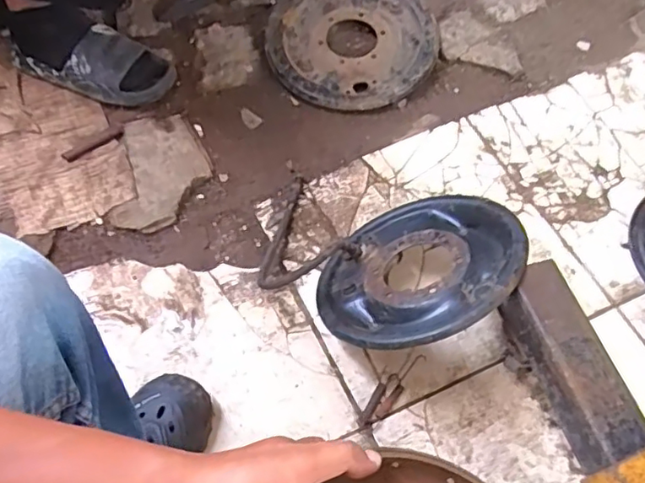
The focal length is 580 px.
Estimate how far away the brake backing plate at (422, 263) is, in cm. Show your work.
Opposite edges: (322, 323), (521, 223)
Real span ≈ 28.7 cm
Apparent span = √((521 − 322)² + (323 − 223)²) = 223 px
Distance from the camera = focal length × real span ÷ apparent span = 580 × 28.7 ÷ 223 = 74.6 cm
